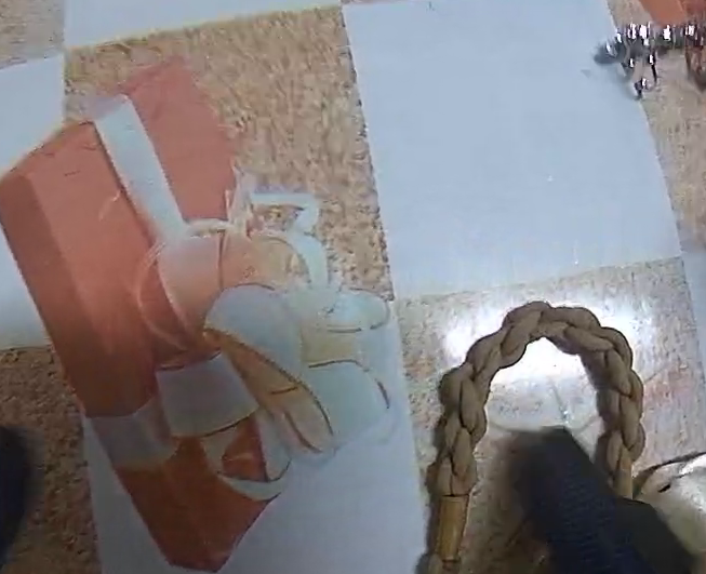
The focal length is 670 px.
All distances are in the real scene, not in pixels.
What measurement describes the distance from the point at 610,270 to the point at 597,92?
4.1cm

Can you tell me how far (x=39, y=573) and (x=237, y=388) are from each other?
0.059 m

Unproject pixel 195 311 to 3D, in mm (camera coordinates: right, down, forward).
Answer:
(-31, 5, 129)

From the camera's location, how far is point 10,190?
13.1cm

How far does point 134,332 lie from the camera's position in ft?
0.418

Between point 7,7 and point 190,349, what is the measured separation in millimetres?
98

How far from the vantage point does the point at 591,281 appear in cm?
13.2

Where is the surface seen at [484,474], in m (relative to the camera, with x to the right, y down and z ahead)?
(0.026, 0.036, 0.126)

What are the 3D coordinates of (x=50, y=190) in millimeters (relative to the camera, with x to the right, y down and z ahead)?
(-65, -20, 131)

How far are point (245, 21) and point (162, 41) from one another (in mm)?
19

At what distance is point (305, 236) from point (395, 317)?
2.4cm

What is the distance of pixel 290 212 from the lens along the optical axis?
0.133 meters

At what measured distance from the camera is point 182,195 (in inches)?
5.21

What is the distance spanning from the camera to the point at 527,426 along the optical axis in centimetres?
12.7

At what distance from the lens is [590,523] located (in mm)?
89

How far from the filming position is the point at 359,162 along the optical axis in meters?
0.135

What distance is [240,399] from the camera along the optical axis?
0.126m

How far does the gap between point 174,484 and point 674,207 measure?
120 millimetres
